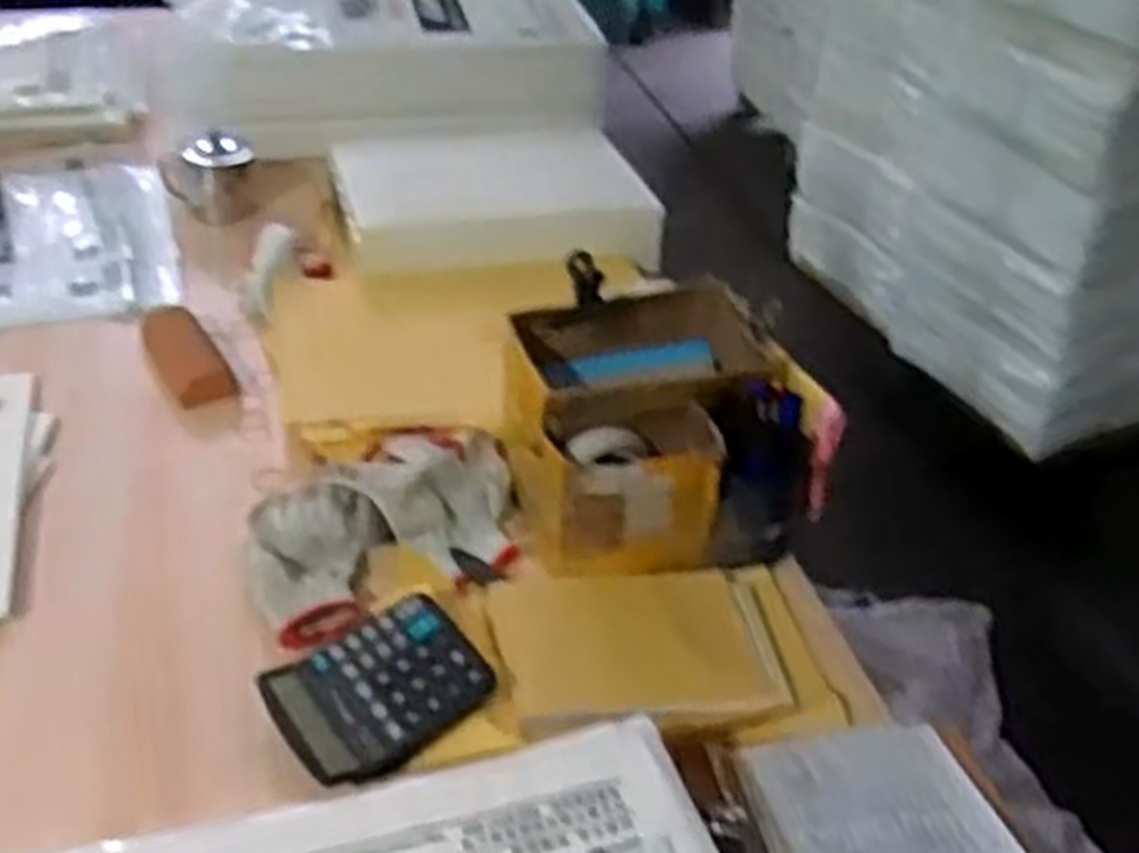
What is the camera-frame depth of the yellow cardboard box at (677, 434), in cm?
108.6
